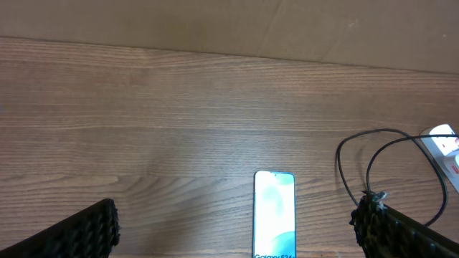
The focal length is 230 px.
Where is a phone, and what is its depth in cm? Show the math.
Location: (275, 232)
Endpoints: (254, 214), (295, 214)
Apparent size = 295 - 254 = 41 px
Actual size ≈ 7.5 cm
Depth = focal length × actual size / apparent size = 230 × 7.5 / 41 = 42.1 cm
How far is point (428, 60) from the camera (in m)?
0.521
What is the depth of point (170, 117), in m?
0.439
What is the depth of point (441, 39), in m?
0.453
